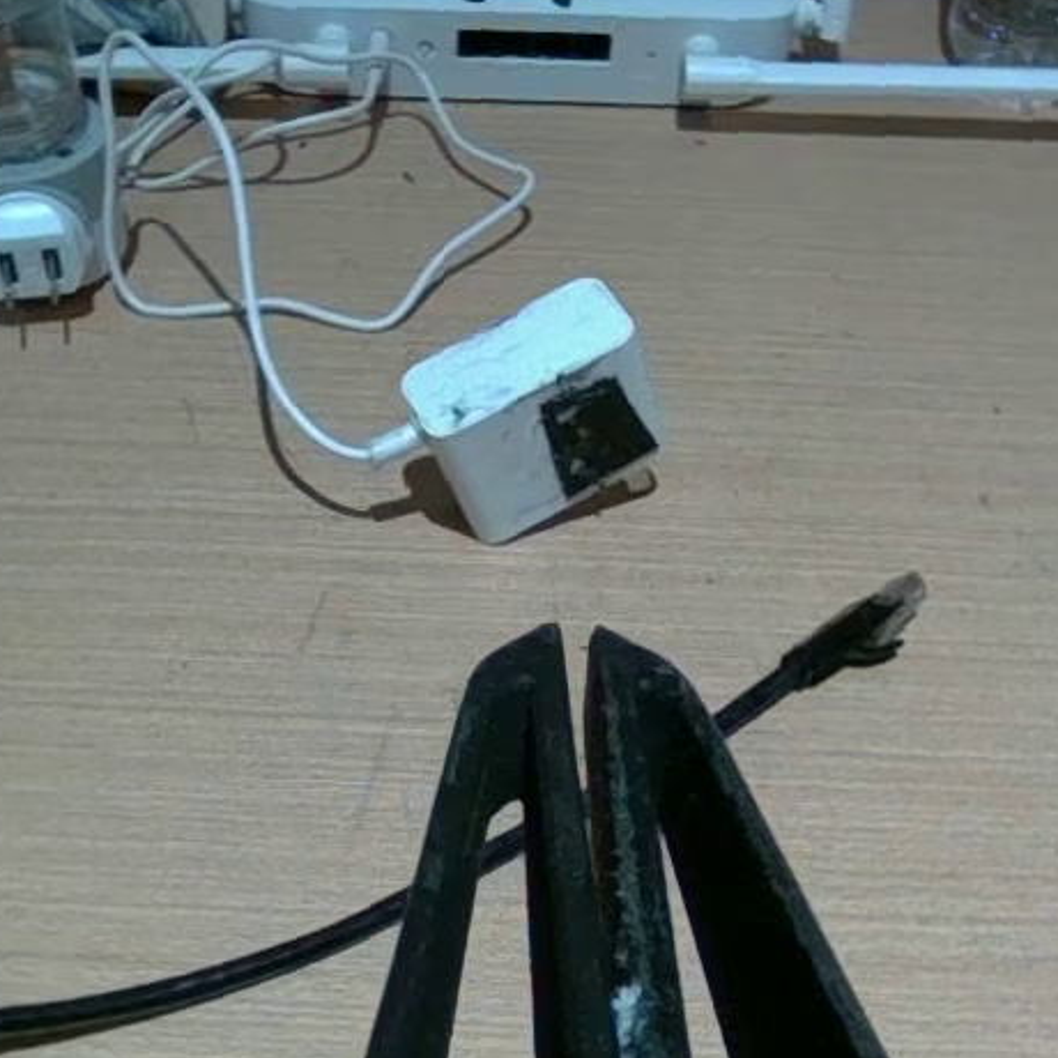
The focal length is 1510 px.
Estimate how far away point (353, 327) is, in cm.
46.4
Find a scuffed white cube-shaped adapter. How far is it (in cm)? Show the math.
Location: (530, 401)
Edges: (440, 468), (642, 360)
Size in pixels = sqrt((642 - 440)**2 + (468 - 360)**2) = 229 px
Real size ~ 5.9 cm
Distance from the camera = focal length * real size / size in pixels = 1510 * 5.9 / 229 = 38.9 cm
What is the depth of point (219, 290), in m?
0.477
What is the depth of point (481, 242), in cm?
49.4
